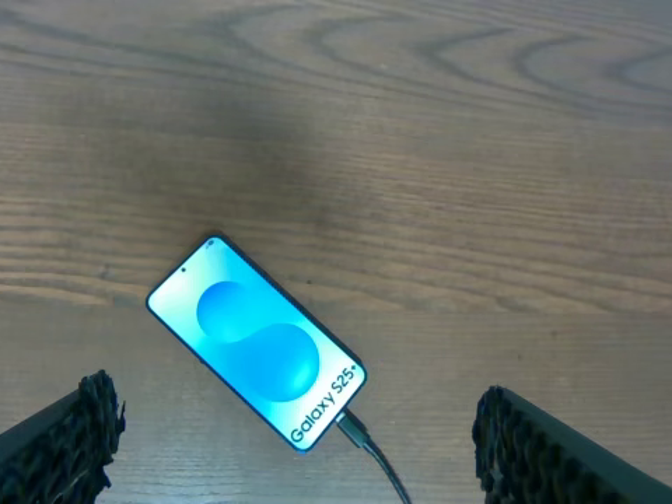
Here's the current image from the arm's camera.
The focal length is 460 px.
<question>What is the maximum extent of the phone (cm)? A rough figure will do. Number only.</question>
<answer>16</answer>
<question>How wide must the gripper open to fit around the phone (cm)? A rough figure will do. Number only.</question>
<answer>7</answer>
